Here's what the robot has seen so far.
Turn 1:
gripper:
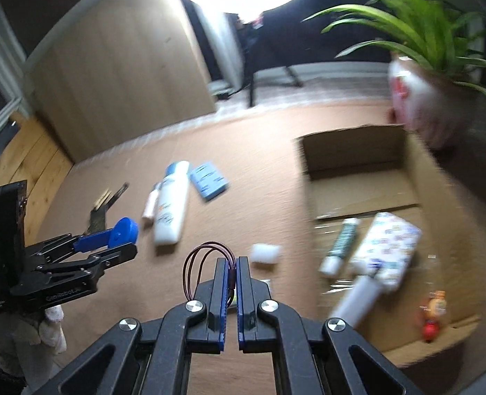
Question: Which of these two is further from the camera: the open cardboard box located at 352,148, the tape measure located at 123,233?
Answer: open cardboard box

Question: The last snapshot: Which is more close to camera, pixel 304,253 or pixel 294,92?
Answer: pixel 304,253

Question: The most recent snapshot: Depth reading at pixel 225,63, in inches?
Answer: 18.2

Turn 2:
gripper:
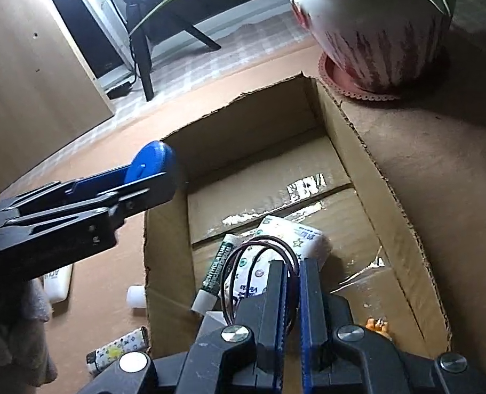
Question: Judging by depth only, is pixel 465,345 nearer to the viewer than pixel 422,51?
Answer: Yes.

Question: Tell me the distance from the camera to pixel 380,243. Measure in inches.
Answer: 8.7

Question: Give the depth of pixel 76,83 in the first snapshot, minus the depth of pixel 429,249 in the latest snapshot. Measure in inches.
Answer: 7.4

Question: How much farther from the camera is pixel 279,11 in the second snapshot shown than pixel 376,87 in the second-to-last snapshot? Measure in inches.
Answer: 4.8

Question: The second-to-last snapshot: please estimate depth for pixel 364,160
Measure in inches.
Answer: 10.3

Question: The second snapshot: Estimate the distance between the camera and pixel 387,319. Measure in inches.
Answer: 7.5

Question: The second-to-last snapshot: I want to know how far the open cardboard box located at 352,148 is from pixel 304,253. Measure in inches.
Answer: 5.9

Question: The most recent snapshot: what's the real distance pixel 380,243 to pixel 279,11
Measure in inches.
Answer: 18.6

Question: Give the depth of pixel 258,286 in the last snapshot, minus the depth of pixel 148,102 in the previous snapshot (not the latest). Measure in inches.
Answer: -9.6

